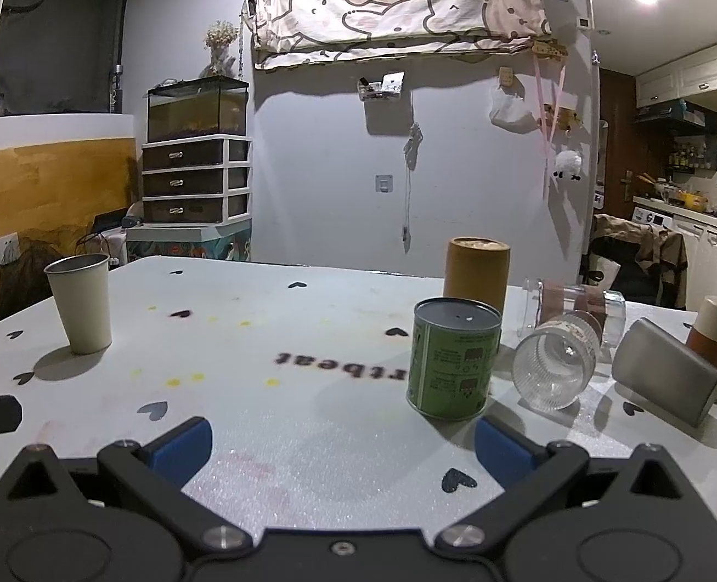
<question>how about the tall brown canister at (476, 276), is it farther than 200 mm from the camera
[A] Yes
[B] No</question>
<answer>[A] Yes</answer>
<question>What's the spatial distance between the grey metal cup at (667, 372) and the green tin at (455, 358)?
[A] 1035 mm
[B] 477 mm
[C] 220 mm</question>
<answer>[C] 220 mm</answer>
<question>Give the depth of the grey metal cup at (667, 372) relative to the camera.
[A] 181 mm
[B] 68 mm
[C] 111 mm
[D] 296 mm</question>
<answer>[D] 296 mm</answer>
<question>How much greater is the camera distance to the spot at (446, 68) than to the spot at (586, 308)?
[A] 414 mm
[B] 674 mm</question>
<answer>[B] 674 mm</answer>
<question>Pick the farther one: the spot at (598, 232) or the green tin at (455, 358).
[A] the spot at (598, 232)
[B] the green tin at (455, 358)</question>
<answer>[A] the spot at (598, 232)</answer>
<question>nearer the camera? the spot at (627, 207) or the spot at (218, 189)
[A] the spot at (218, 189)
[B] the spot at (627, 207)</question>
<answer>[A] the spot at (218, 189)</answer>
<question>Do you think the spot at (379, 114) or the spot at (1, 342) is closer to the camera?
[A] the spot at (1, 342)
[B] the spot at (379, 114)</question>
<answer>[A] the spot at (1, 342)</answer>
